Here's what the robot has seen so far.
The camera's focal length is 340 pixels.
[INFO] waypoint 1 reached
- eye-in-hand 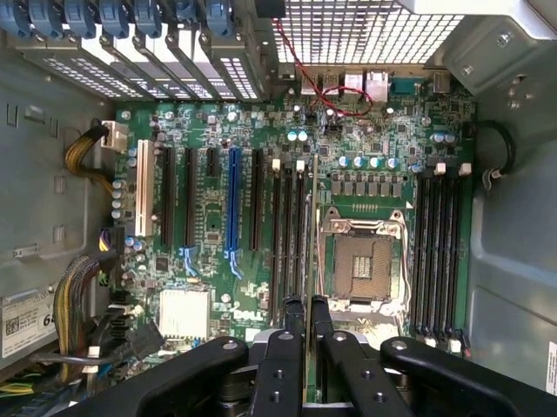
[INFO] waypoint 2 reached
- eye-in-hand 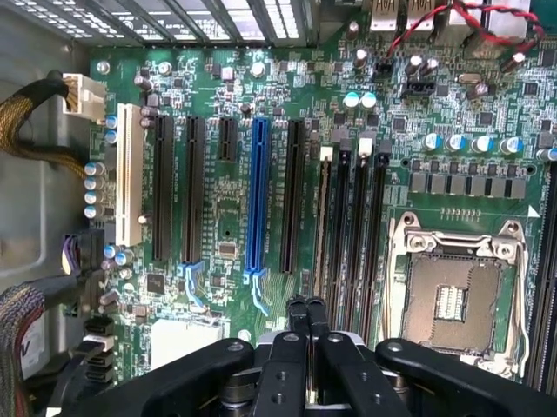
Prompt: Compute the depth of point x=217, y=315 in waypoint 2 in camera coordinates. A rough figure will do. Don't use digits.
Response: Nine inches.

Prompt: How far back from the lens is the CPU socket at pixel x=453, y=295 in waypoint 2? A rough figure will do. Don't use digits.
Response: Eight inches.

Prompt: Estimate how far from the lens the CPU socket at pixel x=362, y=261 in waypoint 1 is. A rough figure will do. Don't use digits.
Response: Twelve inches.

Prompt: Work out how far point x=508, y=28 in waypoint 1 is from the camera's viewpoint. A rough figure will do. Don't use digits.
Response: Seven inches.

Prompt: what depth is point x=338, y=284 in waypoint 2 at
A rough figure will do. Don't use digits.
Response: Eight inches.

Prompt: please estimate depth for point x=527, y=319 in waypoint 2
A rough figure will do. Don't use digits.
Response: Eight inches.

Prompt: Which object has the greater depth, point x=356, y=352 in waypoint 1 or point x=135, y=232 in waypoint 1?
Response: Point x=135, y=232 in waypoint 1.

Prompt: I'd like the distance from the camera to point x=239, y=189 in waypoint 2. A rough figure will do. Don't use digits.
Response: Eight inches.

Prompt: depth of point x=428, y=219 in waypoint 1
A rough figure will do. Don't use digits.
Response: Twelve inches.

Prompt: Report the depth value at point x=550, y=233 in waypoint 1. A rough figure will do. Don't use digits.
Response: Eight inches.

